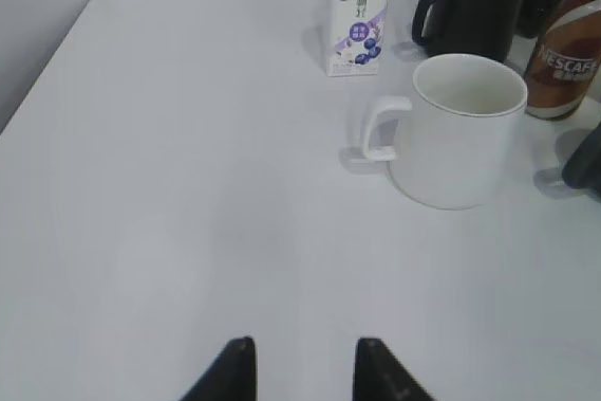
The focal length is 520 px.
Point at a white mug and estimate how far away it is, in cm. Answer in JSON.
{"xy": [446, 158], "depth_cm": 37.6}
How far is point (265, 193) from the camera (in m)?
0.414
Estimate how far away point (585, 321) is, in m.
0.338
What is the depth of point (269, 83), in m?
0.522
